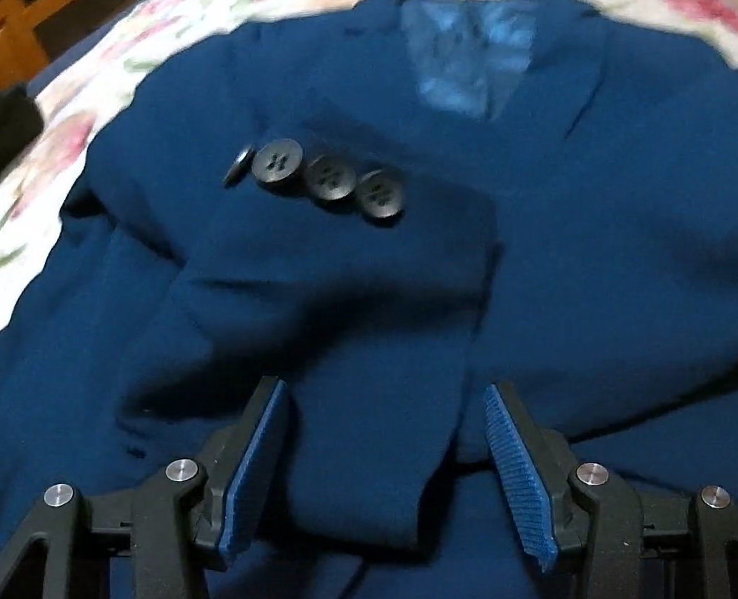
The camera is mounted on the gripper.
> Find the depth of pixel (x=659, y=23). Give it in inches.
11.2in
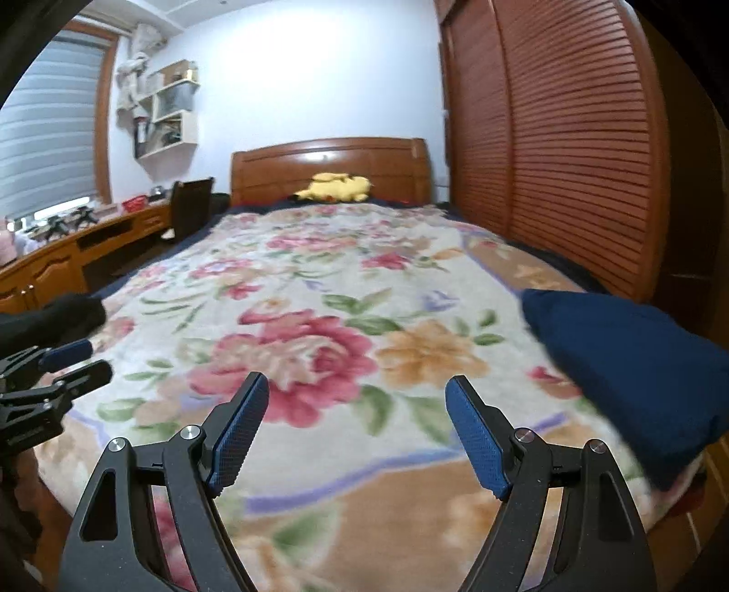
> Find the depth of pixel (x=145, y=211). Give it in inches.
55.4in
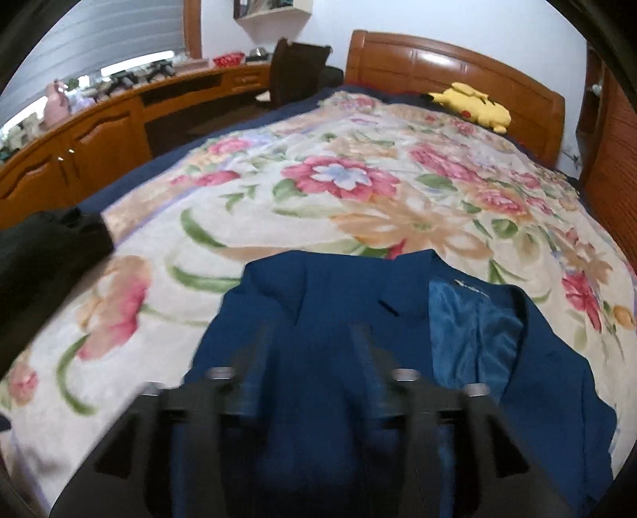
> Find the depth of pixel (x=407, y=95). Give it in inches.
39.5in
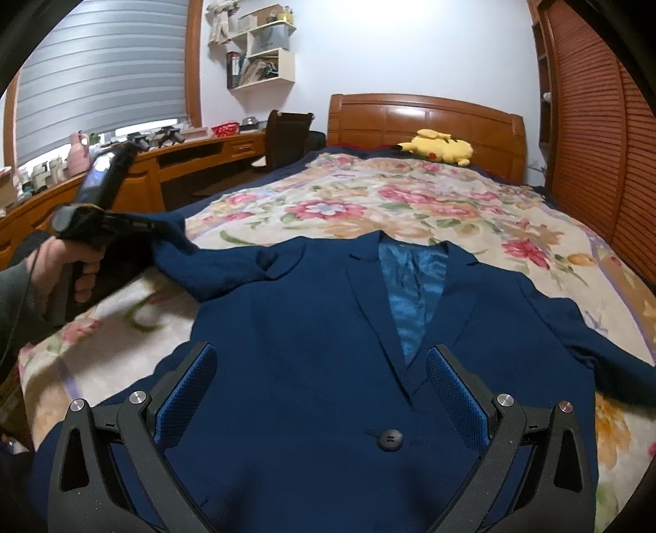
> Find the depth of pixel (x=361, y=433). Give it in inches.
6.2in
